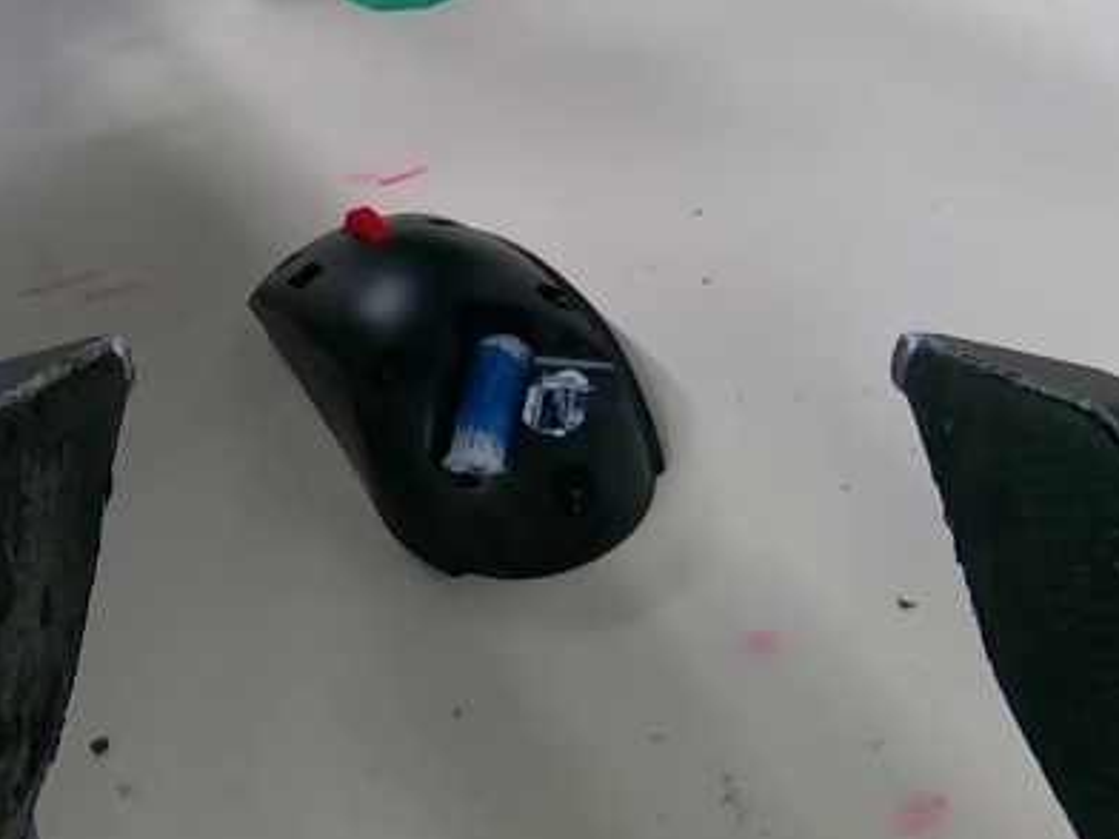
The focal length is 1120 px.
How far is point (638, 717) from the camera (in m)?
0.184
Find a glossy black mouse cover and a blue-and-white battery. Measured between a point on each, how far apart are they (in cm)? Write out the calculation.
Glossy black mouse cover: at (378, 312), depth ≈ 23.3 cm
Blue-and-white battery: at (503, 360), depth ≈ 21.8 cm
Gap across the image ≈ 2.6 cm
Depth gap = 23.3 - 21.8 = 1.5 cm
Distance = sqrt(gap across the image^2 + depth gap^2) = sqrt(2.6^2 + 1.5^2) = 3.0 cm
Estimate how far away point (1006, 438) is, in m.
0.087
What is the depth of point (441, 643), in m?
0.200
